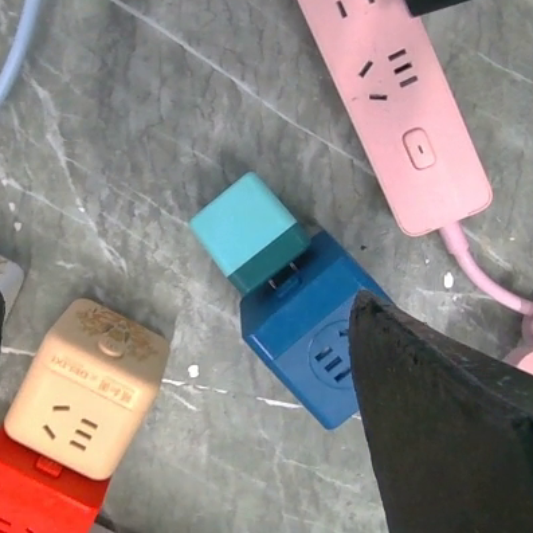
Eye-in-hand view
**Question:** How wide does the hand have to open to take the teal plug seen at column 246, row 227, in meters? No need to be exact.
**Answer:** 0.04

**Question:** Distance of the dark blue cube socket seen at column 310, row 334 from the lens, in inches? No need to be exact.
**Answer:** 10

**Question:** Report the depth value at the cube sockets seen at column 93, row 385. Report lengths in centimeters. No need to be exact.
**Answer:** 26

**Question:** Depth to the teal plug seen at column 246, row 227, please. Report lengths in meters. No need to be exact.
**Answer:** 0.27

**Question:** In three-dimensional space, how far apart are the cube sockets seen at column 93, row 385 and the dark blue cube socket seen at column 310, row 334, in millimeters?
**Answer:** 98

